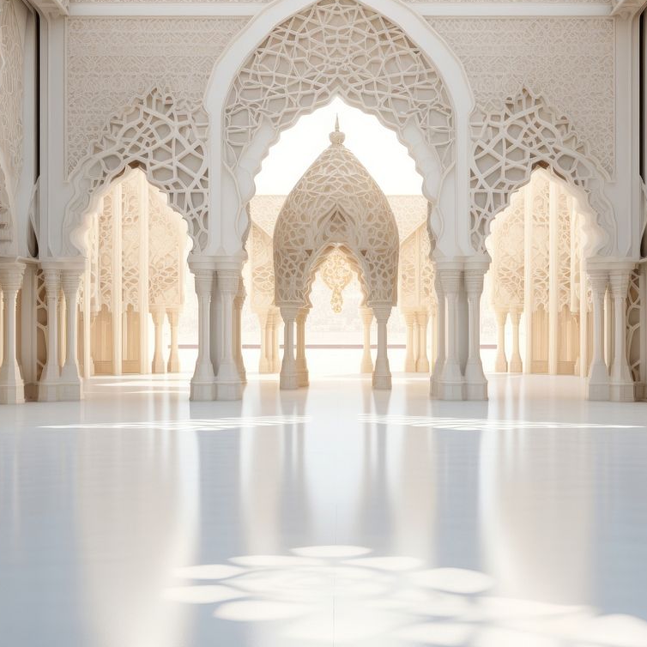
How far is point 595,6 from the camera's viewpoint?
9.93 metres

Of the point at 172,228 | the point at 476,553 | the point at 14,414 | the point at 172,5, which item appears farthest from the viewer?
the point at 172,228

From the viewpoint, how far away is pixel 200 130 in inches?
391

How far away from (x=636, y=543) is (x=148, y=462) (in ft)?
8.95

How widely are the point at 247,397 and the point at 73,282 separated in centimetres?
235

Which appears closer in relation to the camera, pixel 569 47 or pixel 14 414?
pixel 14 414

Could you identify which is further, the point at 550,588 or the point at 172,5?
the point at 172,5

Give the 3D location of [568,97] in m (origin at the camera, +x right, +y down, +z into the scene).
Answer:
(2.62, -2.42, 9.95)

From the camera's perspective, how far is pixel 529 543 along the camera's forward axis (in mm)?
2795

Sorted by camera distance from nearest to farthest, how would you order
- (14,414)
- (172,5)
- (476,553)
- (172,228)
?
(476,553) → (14,414) → (172,5) → (172,228)

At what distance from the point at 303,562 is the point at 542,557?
2.26 ft

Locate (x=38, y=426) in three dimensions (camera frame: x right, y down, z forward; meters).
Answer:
(-2.17, 0.78, 7.02)

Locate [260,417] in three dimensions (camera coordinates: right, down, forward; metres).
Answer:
(-0.54, 0.80, 7.82)

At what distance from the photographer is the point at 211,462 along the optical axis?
15.6 ft

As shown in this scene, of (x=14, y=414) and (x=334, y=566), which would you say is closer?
(x=334, y=566)

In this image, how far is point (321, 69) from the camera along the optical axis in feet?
33.0

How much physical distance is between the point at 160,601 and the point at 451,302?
8.17 metres

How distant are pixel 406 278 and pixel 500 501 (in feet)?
54.2

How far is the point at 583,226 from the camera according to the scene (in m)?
10.5

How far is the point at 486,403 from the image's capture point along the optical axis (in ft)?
31.6

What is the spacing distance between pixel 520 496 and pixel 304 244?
30.9ft

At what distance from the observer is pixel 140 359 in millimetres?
19404

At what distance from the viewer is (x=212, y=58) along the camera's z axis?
994 cm
